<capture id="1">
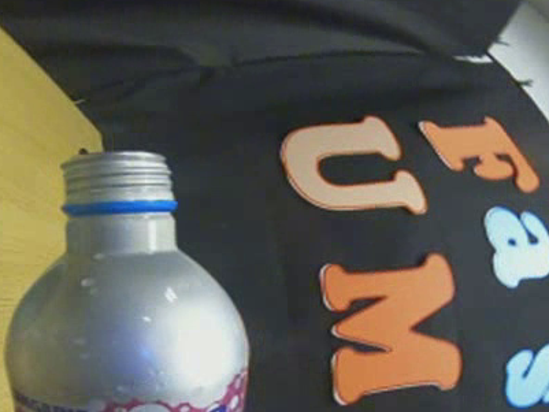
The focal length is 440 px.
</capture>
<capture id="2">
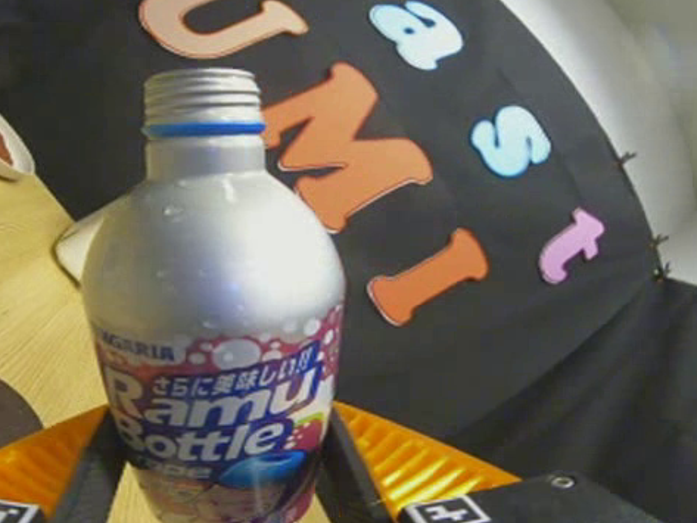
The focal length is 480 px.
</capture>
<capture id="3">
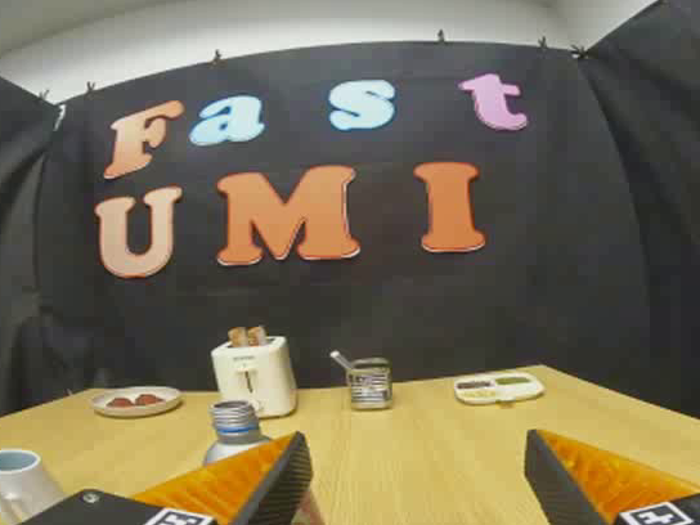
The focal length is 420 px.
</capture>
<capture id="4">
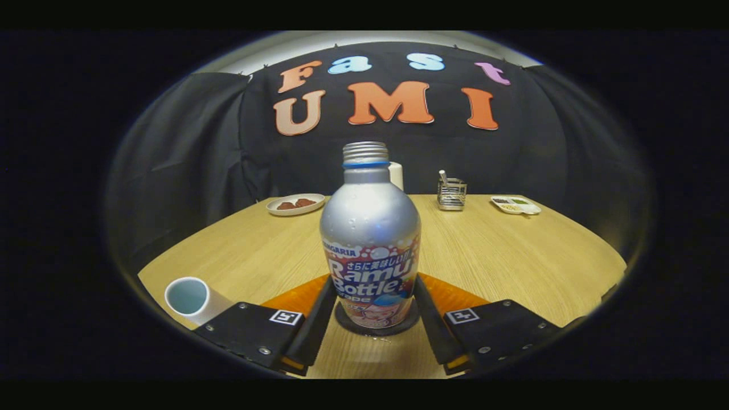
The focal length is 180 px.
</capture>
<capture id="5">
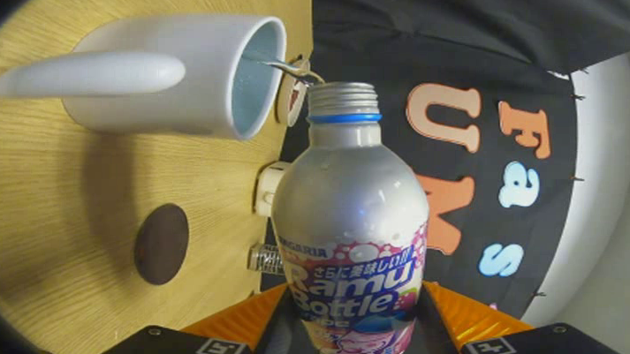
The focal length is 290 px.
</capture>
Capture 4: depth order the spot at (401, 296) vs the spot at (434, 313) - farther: The spot at (401, 296).
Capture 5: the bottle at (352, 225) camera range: 9.0 cm.
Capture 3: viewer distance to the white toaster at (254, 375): 76.6 cm.
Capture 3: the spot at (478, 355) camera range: 94.7 cm.
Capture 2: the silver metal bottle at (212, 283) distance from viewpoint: 9.1 cm.
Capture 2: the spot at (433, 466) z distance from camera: 10.9 cm.
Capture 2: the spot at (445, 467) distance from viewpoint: 10.8 cm.
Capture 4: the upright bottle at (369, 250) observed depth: 9.5 cm.
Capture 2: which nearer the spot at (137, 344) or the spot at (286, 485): The spot at (137, 344).
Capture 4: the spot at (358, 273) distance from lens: 10.2 cm.
